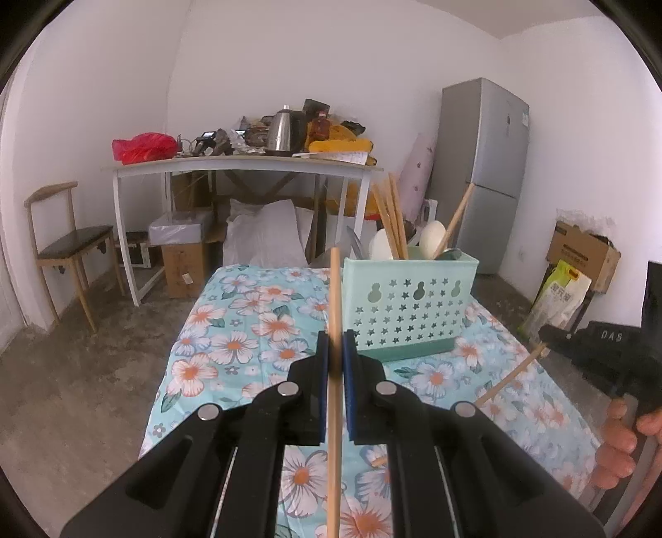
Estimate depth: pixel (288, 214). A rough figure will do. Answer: 1.46 m
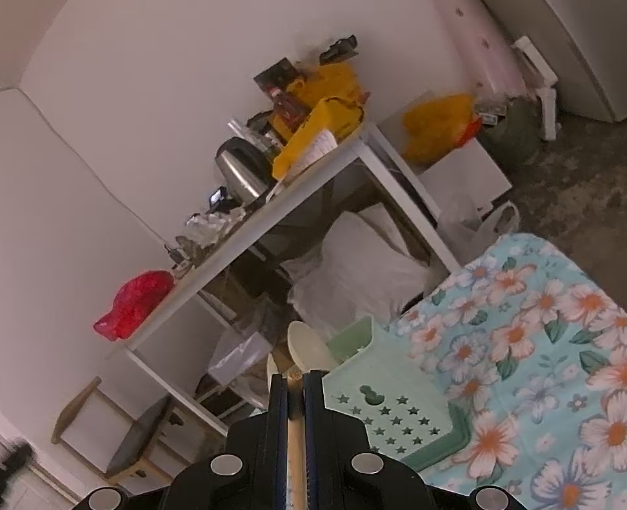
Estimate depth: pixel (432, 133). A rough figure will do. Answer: 1.83 m
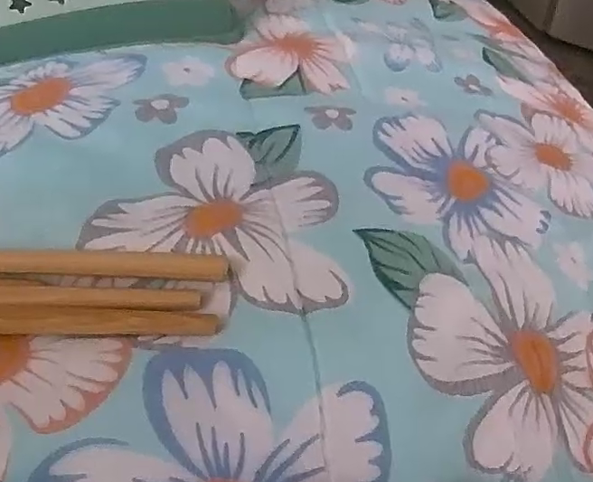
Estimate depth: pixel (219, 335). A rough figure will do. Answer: 0.12 m
